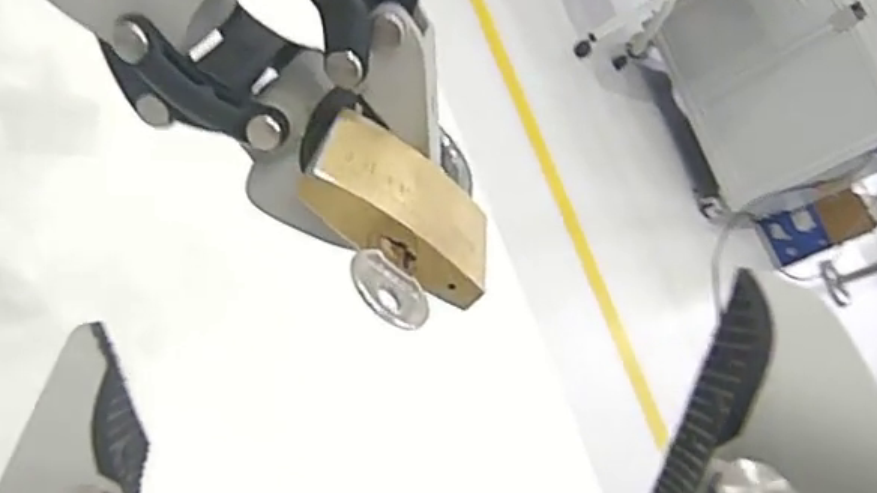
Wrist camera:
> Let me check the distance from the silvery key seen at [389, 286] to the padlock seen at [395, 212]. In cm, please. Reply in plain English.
2.0 cm or so.
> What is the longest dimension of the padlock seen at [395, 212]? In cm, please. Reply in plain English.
It's about 4.7 cm long.
